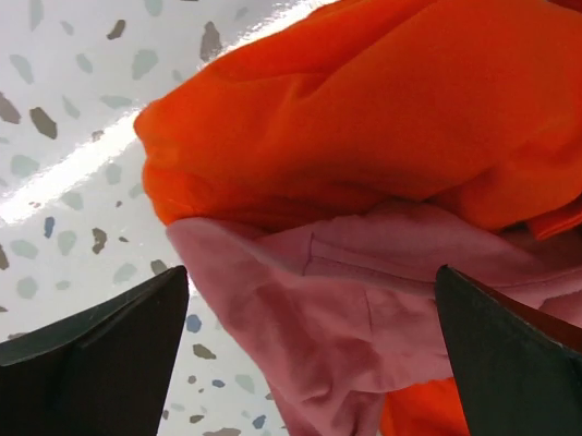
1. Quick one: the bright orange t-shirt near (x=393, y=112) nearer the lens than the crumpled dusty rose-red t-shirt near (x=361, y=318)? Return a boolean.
true
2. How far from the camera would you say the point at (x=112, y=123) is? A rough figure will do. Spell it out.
two hundred seventy-one millimetres
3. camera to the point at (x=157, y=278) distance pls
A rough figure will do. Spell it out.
one hundred thirty-two millimetres
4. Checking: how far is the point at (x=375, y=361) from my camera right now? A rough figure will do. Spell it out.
two hundred thirty-nine millimetres
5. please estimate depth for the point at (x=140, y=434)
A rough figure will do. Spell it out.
one hundred ten millimetres
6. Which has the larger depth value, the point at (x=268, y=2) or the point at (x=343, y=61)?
the point at (x=268, y=2)
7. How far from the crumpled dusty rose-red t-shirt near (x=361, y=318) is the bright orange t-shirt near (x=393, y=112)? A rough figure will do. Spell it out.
one hundred twenty-three millimetres
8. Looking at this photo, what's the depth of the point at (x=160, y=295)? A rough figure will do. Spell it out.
one hundred twenty-five millimetres
